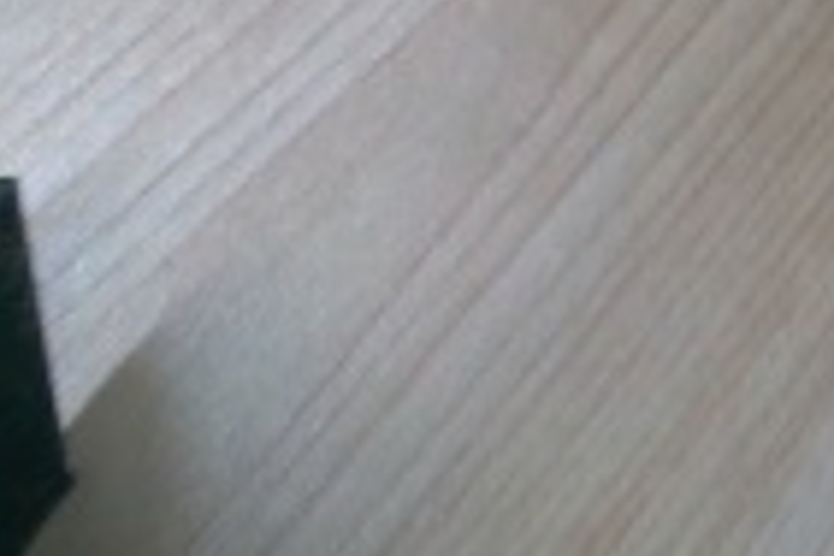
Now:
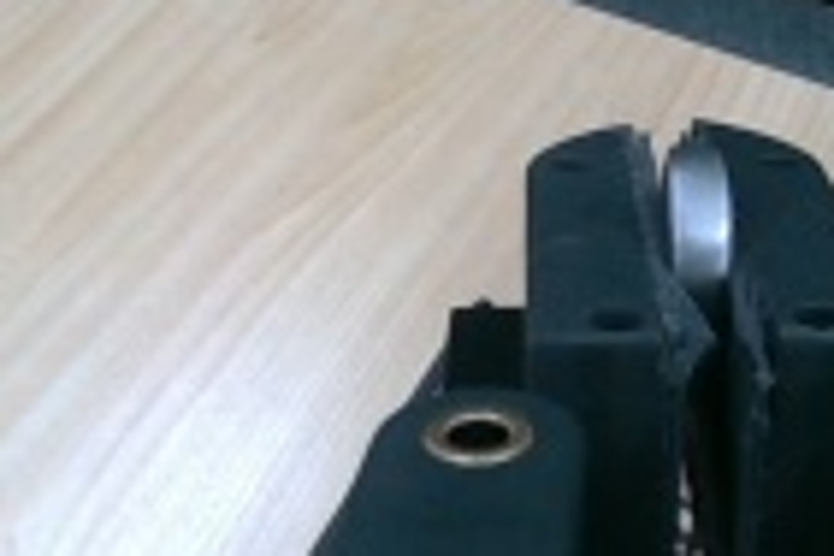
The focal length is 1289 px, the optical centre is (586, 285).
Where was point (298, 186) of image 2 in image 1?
out of view
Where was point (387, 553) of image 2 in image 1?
on the gripper
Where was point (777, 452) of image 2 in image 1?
moved
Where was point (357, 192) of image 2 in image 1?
out of view
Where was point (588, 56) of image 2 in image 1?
out of view
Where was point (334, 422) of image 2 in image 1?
out of view
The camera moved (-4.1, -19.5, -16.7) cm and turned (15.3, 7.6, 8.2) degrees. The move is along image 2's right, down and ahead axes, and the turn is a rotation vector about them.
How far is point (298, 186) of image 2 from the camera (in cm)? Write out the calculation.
Same point in image 1: out of view, so can't triangulate
Depth: about 45.8 cm
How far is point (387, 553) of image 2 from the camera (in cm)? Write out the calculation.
Same point in image 1: it moves with the camera, so can't triangulate
Depth: about 6.6 cm
